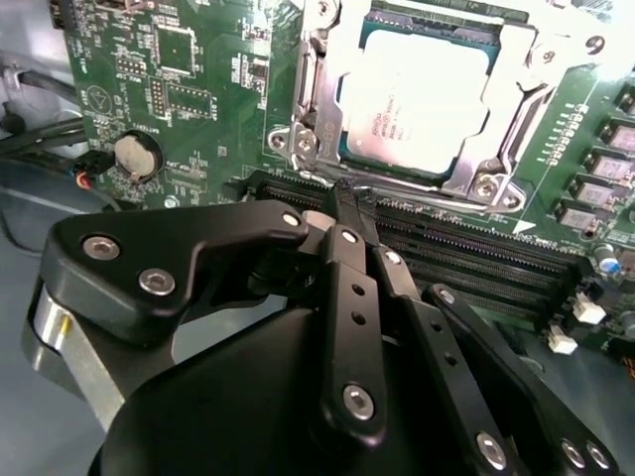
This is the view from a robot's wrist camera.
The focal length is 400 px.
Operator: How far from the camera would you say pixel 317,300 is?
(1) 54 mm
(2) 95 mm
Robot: 2
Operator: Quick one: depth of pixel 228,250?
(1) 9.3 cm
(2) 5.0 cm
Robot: 1
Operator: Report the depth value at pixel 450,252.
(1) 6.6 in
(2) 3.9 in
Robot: 1
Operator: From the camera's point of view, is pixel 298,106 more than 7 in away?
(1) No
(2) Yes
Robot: 1
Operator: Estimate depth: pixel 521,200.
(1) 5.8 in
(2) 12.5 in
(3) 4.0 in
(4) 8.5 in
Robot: 1
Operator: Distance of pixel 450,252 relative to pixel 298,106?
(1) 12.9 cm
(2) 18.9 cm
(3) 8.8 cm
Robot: 3
